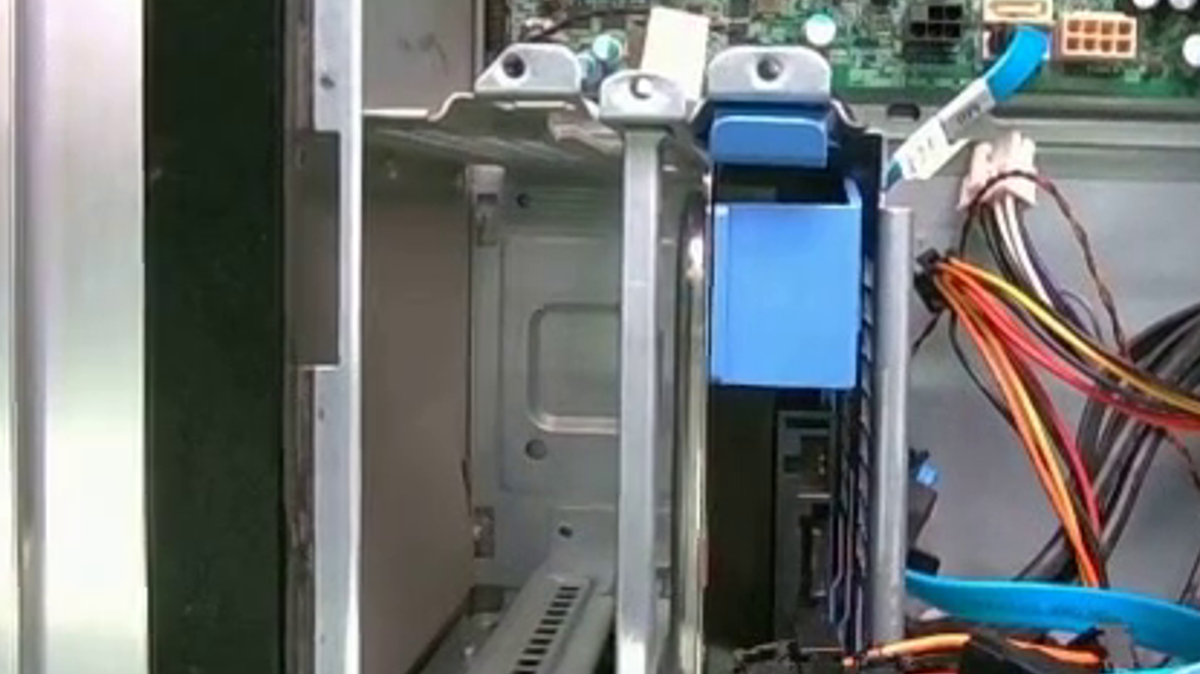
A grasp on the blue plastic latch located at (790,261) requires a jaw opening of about 2 centimetres.
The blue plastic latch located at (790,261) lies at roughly 16 centimetres from the camera.
